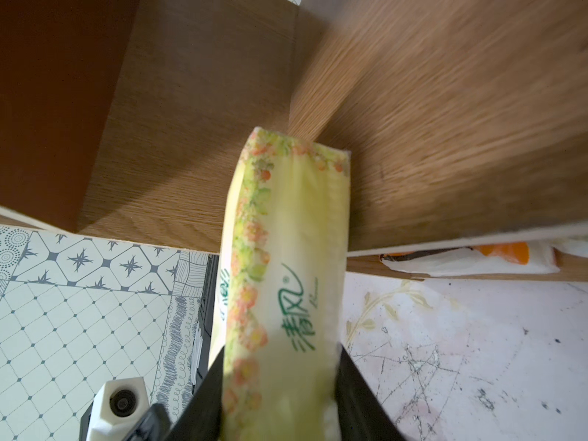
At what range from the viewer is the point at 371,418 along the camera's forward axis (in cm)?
6.4

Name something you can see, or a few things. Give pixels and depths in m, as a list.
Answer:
- yellow-green tissue pack (285, 267): 0.079 m

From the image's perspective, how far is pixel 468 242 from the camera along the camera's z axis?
7.7cm

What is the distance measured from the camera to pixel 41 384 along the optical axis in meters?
0.483

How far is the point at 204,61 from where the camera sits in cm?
20.7

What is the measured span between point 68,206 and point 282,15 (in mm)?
254

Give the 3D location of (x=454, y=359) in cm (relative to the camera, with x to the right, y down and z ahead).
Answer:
(14.6, 11.9, 23.8)

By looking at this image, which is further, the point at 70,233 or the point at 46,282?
the point at 46,282

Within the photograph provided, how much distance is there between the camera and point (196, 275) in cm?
69.6

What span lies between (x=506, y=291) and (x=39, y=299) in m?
0.817

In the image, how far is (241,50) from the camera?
0.225m

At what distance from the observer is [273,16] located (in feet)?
0.815

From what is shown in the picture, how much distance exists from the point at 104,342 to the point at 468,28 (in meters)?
0.757

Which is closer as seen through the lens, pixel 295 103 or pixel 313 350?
pixel 313 350

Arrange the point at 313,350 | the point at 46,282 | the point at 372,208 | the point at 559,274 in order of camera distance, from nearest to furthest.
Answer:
the point at 313,350, the point at 372,208, the point at 559,274, the point at 46,282

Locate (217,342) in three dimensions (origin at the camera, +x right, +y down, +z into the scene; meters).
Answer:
(-0.029, 0.042, 0.091)

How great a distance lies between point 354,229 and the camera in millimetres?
120

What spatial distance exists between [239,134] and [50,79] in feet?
0.407
